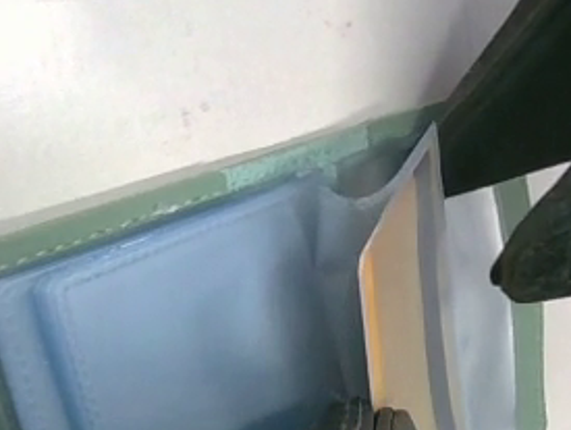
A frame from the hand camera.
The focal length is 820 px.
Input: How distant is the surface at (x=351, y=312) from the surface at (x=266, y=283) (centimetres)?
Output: 2.1 centimeters.
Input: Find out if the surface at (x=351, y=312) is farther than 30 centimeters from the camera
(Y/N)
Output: N.
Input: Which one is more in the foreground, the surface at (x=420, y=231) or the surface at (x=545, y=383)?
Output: The surface at (x=420, y=231).
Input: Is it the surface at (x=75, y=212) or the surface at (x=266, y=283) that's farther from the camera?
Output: The surface at (x=266, y=283).
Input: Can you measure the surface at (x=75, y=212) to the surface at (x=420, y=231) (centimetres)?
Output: 7.6 centimeters.
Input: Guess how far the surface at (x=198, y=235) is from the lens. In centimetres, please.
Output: 14.2 centimeters.
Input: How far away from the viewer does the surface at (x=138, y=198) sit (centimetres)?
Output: 13.6 centimeters.
